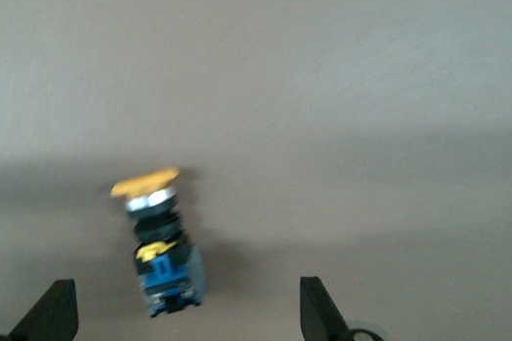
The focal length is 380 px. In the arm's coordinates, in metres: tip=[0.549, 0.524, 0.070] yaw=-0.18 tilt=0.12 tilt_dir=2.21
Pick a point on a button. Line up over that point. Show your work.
Button: pixel (158, 244)
Going straight down, the gripper lands at: (205, 236)
Gap right in the image ≈ -0.024 m
Gap up in the image ≈ 0.003 m
Image right, in the arm's axes = (cos(yaw), sin(yaw)) = (cos(-0.18), sin(-0.18)) = (0.984, -0.179)
Image up, in the arm's axes = (-sin(yaw), cos(yaw)) = (0.179, 0.984)
Move = gap right × image right + gap up × image up = -0.024 × (0.984, -0.179) + 0.003 × (0.179, 0.984) = (-0.023, 0.007) m
Goal = tip + move = (0.549, 0.524) + (-0.023, 0.007) = (0.526, 0.531) m
Length of the move = √((-0.023)² + 0.007²) = 0.024 m
Lined up to begin with (within 0.02 m)? 0.024 ≥ 0.02, so no
